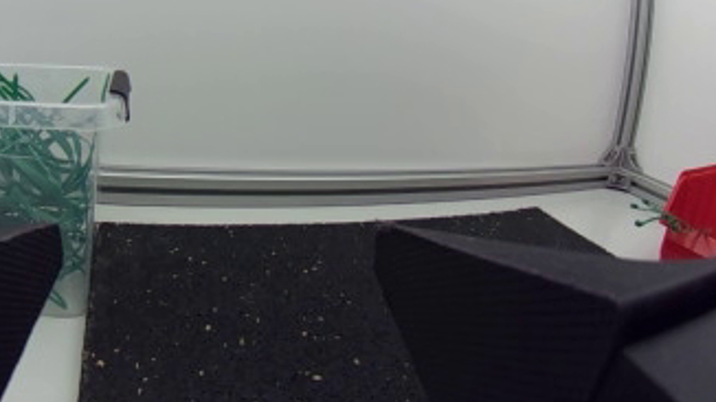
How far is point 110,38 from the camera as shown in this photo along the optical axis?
512 mm

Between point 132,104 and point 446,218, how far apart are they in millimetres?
426

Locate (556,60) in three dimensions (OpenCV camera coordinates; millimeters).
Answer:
(369, -227, 825)

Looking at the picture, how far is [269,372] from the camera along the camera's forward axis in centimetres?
32.6

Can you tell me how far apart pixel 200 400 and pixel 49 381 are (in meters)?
0.102

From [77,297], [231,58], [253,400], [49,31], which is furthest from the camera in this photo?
[231,58]

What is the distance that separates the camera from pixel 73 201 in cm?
29.7

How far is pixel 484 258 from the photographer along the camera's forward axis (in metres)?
0.076

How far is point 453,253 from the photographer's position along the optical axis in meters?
0.084

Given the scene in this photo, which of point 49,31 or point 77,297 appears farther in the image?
point 49,31

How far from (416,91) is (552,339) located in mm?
681

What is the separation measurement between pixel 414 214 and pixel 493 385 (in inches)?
24.50

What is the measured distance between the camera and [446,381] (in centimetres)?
8.5

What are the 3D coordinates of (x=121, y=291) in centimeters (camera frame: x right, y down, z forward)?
(-18.6, 8.0, 37.0)

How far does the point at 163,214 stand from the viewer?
549 millimetres

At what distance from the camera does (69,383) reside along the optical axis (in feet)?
0.896

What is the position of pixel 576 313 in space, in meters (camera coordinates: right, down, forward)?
(0.028, 0.015, 0.058)

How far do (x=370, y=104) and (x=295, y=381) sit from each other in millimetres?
454

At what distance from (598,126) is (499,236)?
488 mm

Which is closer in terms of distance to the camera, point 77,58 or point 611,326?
point 611,326

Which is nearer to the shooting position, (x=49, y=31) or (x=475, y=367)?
(x=475, y=367)

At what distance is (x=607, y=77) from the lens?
2.976ft

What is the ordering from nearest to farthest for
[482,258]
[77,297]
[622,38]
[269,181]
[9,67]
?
1. [482,258]
2. [77,297]
3. [9,67]
4. [269,181]
5. [622,38]
